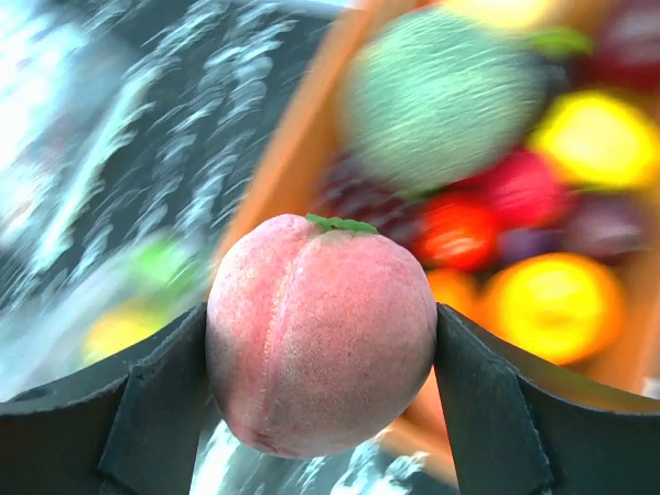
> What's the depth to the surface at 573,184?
The depth is 13.5 in.
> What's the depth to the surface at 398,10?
The depth is 14.4 in.
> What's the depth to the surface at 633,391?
The depth is 10.3 in.
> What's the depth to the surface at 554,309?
The depth is 11.6 in.
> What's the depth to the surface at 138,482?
The depth is 3.3 in.
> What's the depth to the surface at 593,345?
The depth is 11.3 in.
